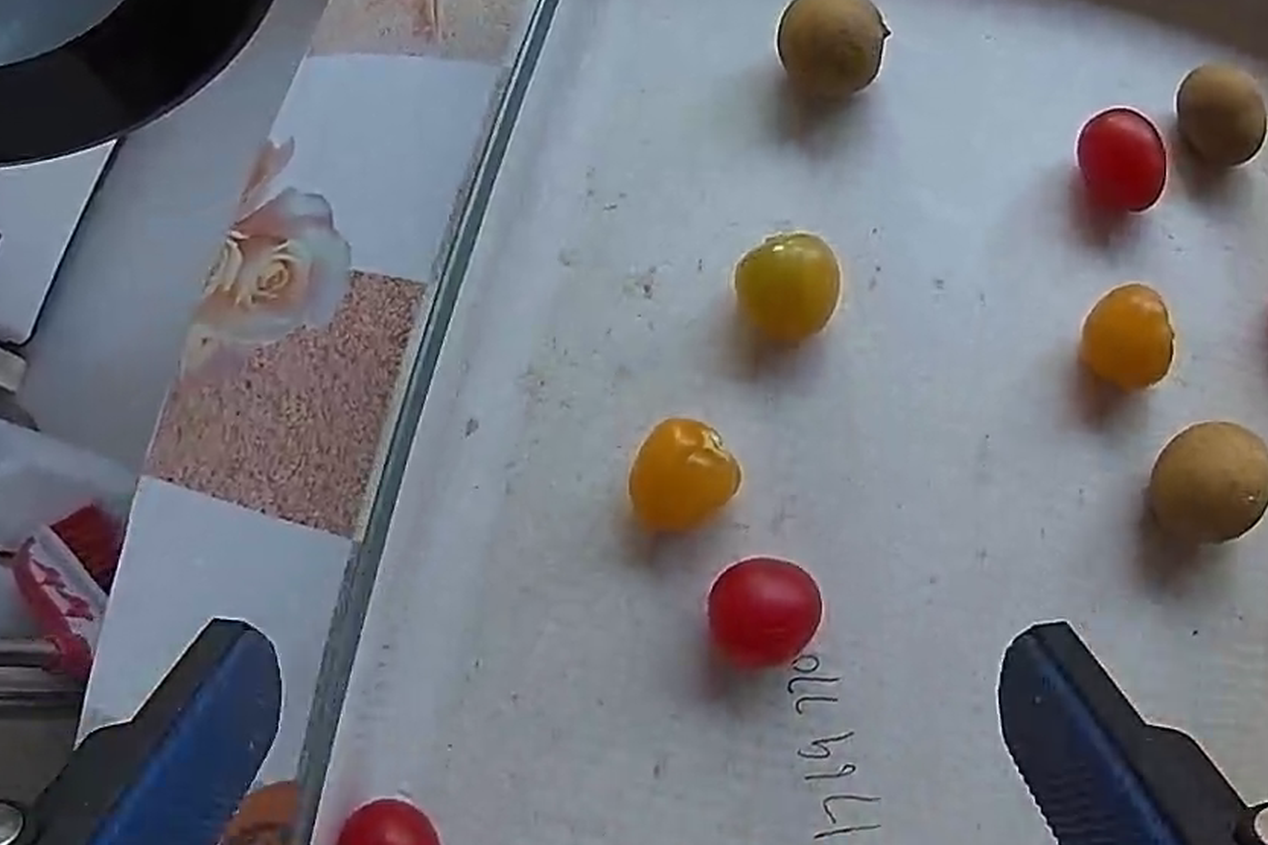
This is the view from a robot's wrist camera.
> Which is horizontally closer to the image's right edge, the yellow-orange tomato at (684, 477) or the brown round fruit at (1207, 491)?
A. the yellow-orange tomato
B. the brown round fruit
B
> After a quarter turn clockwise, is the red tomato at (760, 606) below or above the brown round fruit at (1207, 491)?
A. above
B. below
A
